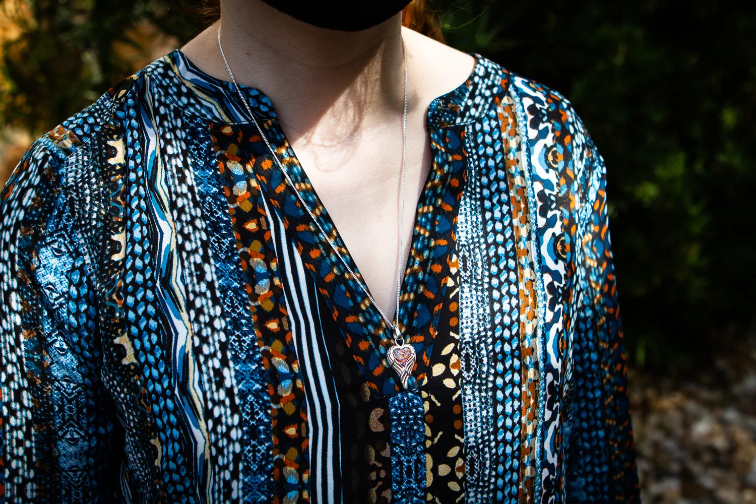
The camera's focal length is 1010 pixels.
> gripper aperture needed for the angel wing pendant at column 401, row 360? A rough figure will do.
1 inch
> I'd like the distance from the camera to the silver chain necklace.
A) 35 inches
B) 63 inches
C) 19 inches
A
